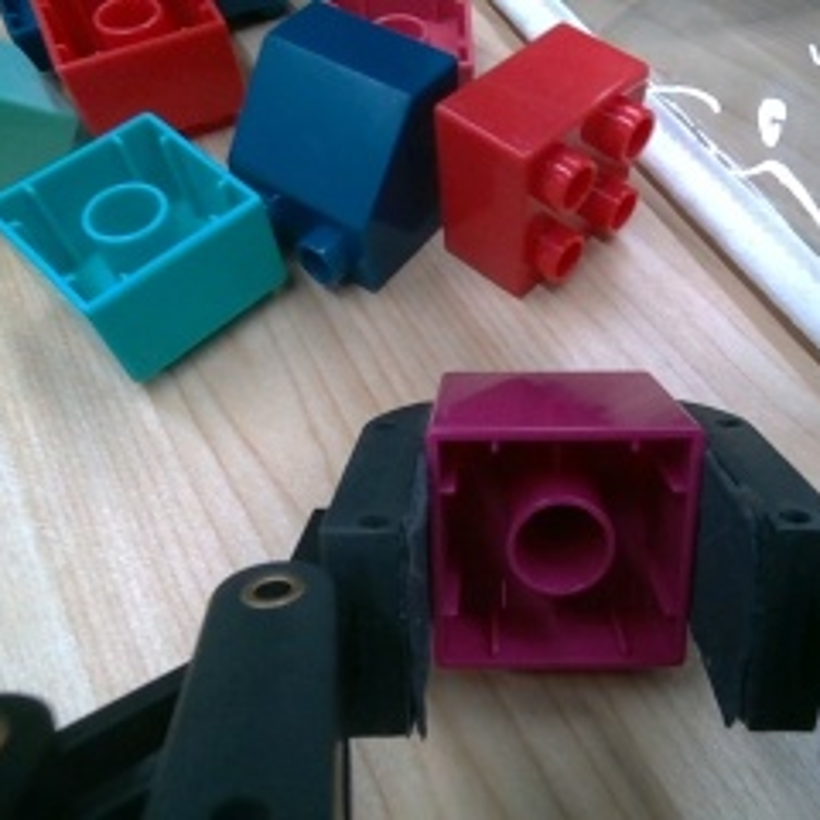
Suppose two copies of the magenta block at <565, 452> slid sideways at the same speed in opposite directions. Which way, left or right, is the one that exits the photo last going?
(A) right
(B) left
-> B
Does the red block at <544, 128> come after or before the image centre in a right-to-left scan?
(A) after
(B) before
-> B
Would the magenta block at <565, 452> sit on the left once the photo is rotated through 180 degrees?
(A) yes
(B) no
-> A
Suppose the image is mirrored top-to-bottom; is the red block at <544, 128> then positioned lower in it than the magenta block at <565, 452>?
(A) no
(B) yes
-> B
